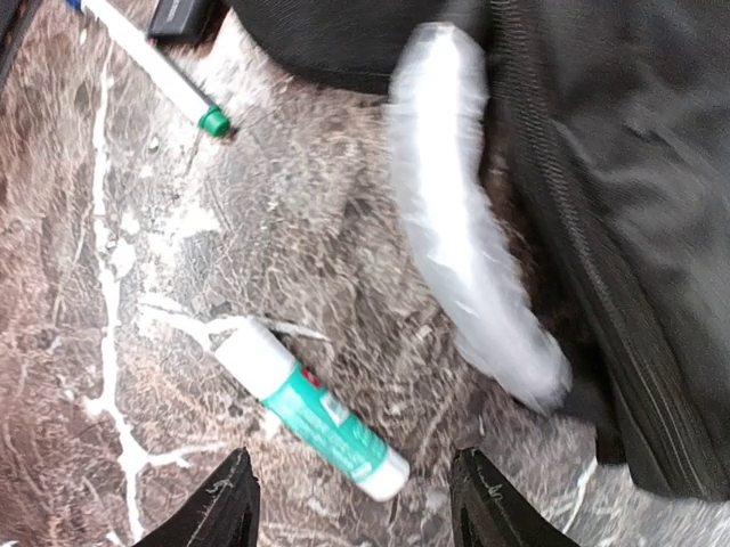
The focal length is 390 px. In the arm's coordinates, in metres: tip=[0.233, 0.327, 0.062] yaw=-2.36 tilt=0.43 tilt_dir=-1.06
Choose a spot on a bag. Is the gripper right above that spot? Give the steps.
Bag: pixel (611, 91)
Spot straight below the gripper: (344, 424)
Offset right in the image: about 0.070 m
Offset up in the image: about 0.103 m
Image right, in the arm's axes = (cos(yaw), sin(yaw)) = (cos(-2.36), sin(-2.36)) = (-0.710, -0.704)
Image up, in the arm's axes = (-sin(yaw), cos(yaw)) = (0.704, -0.710)
Move = offset right * image right + offset up * image up = 0.070 * (-0.710, -0.704) + 0.103 * (0.704, -0.710) = (0.023, -0.122) m
Goal = tip + move = (0.233, 0.327) + (0.023, -0.122) = (0.256, 0.205) m
Distance to move = sqrt(0.023^2 + (-0.122)^2) = 0.124 m
Lined up (within 0.02 m)? 0.124 >= 0.02, so no
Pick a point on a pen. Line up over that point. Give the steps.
Pen: pixel (203, 113)
Spot straight below the gripper: (344, 424)
Offset right in the image: about -0.050 m
Offset up in the image: about 0.109 m
Image right, in the arm's axes = (cos(yaw), sin(yaw)) = (cos(-2.36), sin(-2.36)) = (-0.710, -0.704)
Image up, in the arm's axes = (-sin(yaw), cos(yaw)) = (0.704, -0.710)
Move = offset right * image right + offset up * image up = -0.050 * (-0.710, -0.704) + 0.109 * (0.704, -0.710) = (0.112, -0.042) m
Goal = tip + move = (0.233, 0.327) + (0.112, -0.042) = (0.345, 0.285) m
Distance to move = sqrt(0.112^2 + (-0.042)^2) = 0.120 m
Lined up to begin with (within 0.02 m)? 0.120 >= 0.02, so no
